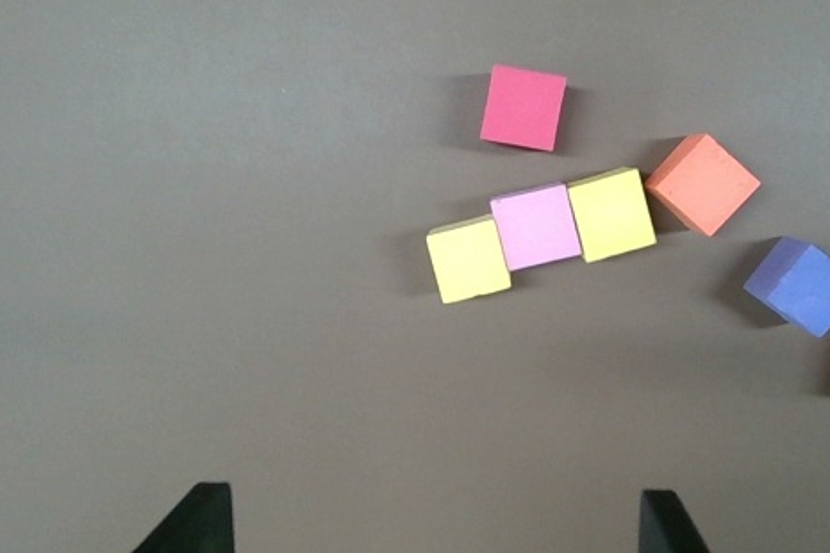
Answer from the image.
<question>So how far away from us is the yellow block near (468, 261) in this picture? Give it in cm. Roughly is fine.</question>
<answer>57 cm.</answer>
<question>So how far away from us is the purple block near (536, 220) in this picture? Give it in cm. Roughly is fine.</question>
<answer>57 cm.</answer>
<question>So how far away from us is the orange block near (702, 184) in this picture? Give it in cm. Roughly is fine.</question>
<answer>56 cm.</answer>
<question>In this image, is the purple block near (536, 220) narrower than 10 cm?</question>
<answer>Yep.</answer>
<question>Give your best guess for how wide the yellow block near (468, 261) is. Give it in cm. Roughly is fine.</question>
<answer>6 cm.</answer>
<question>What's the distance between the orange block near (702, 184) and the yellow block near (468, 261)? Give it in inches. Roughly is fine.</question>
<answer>8 in.</answer>
